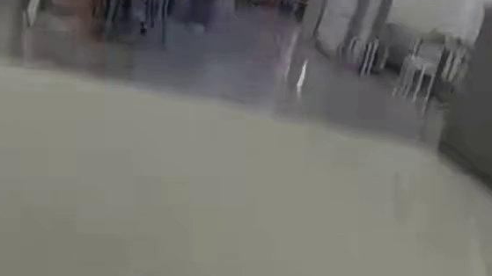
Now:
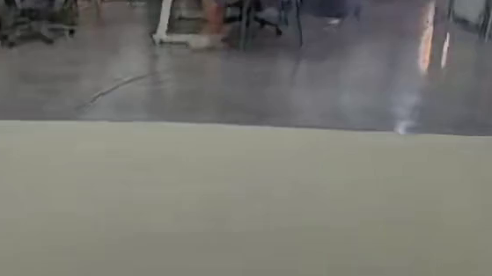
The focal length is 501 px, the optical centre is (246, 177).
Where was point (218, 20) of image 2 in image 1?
[87, 8]
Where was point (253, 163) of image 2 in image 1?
[91, 102]
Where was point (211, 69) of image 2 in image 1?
[75, 52]
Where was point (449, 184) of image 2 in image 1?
[262, 142]
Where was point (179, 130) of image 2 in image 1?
[31, 71]
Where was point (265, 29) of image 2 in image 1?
[130, 25]
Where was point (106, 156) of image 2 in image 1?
out of view
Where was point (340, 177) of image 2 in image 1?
[165, 122]
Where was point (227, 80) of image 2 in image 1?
[85, 64]
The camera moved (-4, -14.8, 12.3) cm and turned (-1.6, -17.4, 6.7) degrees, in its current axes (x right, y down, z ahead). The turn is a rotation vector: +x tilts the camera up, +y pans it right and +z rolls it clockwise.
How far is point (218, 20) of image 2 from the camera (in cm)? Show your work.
Match in image 1: (87, 8)
Lens distortion: too large to triangulate
Estimated depth ≈ 386.0 cm
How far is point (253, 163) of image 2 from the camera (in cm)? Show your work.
Match in image 1: (91, 102)
Lens distortion: too large to triangulate
Estimated depth ≈ 98.6 cm
